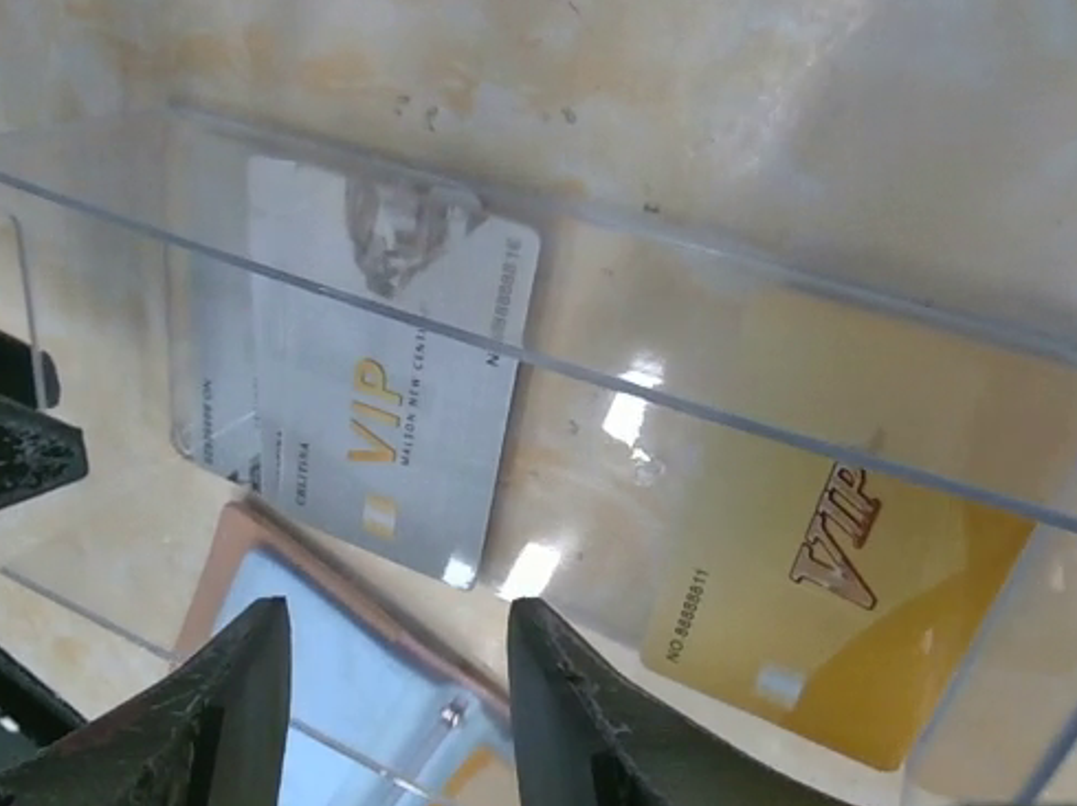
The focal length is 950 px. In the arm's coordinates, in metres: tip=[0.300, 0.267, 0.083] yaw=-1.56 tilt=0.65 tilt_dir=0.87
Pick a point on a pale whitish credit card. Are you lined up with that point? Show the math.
Pale whitish credit card: pixel (381, 396)
Where the gripper would land if lowered vertically: (561, 459)
Gap right in the image ≈ -0.045 m
Gap up in the image ≈ 0.004 m
Image right, in the arm's axes = (cos(yaw), sin(yaw)) = (cos(-1.56), sin(-1.56)) = (0.011, -1.000)
Image up, in the arm's axes = (-sin(yaw), cos(yaw)) = (1.000, 0.011)
Move = gap right · image right + gap up · image up = -0.045 · (0.011, -1.000) + 0.004 · (1.000, 0.011) = (0.004, 0.045) m
Target = tip + move = (0.300, 0.267) + (0.004, 0.045) = (0.304, 0.312) m
Length of the move = √(0.004² + 0.045²) = 0.045 m
Lined up (within 0.02 m)? 0.045 ≥ 0.02, so no
